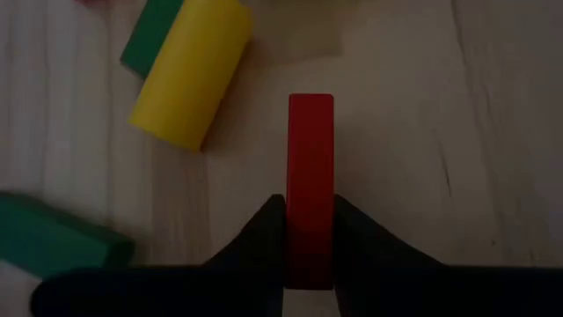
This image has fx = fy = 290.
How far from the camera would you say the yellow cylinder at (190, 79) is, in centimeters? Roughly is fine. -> 11
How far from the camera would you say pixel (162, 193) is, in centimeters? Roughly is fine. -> 13
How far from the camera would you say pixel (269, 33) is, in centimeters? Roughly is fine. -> 13
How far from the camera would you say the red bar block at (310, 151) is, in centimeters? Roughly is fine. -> 9
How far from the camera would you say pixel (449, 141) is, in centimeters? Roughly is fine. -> 11
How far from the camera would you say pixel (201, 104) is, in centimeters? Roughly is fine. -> 11
